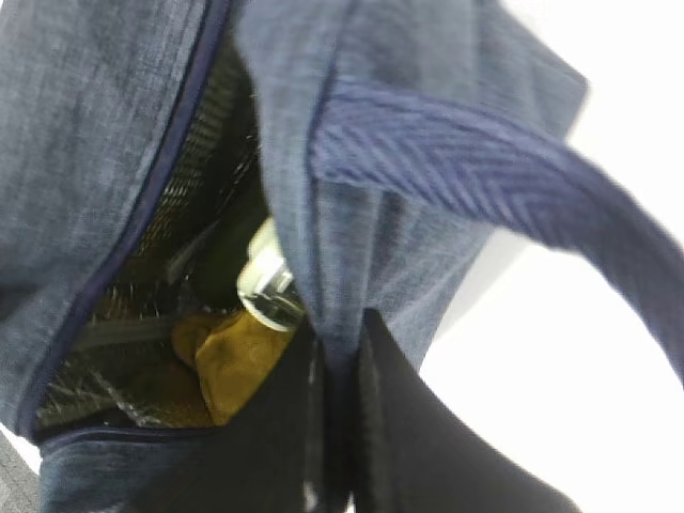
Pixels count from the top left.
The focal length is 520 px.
Operator: Please tell me the depth of point (657, 86) as seen from the camera.
Robot: around 10.3 inches
Operator: which of point (497, 249) and point (368, 322) does the camera see from farther away
Robot: point (497, 249)
Operator: What distance separates point (632, 17) from the camera?
Robot: around 10.6 inches
